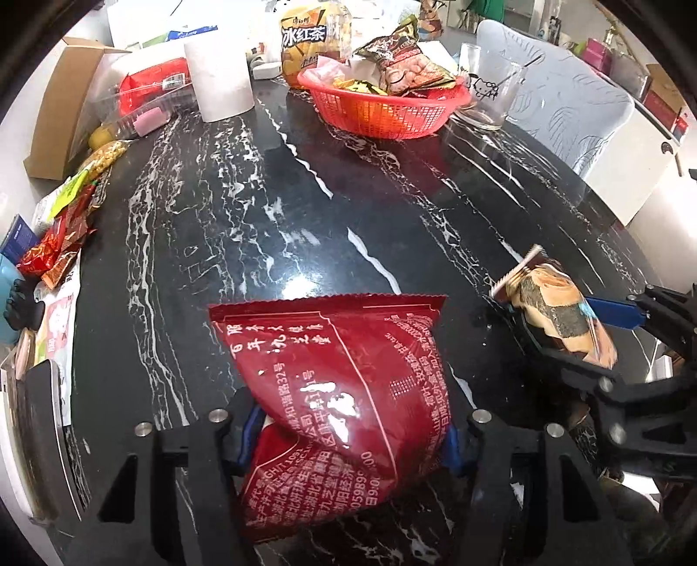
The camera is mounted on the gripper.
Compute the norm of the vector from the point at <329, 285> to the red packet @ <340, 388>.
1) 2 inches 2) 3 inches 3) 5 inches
2
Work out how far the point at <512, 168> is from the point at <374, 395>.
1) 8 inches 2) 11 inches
2
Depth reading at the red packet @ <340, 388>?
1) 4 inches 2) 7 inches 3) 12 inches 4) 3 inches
4
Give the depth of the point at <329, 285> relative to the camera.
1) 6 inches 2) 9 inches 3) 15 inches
1
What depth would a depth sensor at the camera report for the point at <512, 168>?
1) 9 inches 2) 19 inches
1
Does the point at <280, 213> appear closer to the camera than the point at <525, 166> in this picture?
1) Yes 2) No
1
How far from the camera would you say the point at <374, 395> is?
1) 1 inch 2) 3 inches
2
